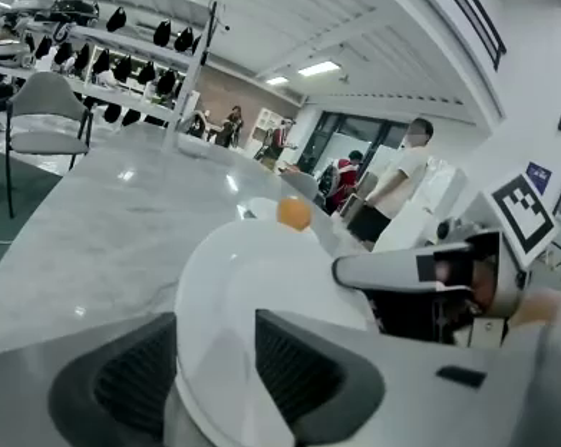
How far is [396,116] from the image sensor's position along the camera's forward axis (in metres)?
3.902

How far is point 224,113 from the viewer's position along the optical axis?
16.615 feet

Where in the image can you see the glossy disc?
(256,274)

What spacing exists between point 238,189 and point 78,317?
0.445 metres

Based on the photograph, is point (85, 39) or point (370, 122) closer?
point (85, 39)

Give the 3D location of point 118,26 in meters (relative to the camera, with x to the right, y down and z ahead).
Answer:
(-1.319, -1.824, 1.123)

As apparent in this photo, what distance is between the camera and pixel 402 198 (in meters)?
1.988

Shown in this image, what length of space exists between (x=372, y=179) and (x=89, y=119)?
3521 millimetres

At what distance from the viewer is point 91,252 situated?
0.474 feet

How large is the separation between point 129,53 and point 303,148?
467.4 centimetres

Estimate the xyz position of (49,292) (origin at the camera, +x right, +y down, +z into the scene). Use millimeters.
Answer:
(-158, 56, 94)

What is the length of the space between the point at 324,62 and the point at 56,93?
346.3 cm

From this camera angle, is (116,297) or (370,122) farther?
(370,122)

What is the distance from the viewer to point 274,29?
115.08 inches

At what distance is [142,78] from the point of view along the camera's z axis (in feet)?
4.747

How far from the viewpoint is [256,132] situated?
529.5 centimetres

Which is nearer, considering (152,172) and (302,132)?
(152,172)

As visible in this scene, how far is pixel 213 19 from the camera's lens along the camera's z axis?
1030mm
